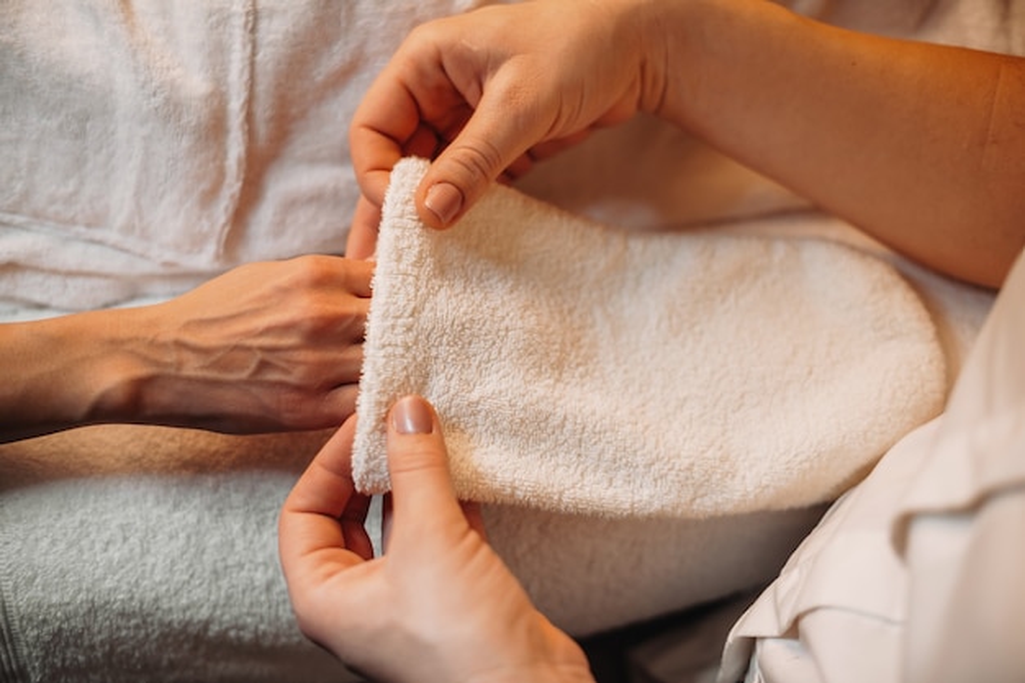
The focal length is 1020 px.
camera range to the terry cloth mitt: 44.0 cm
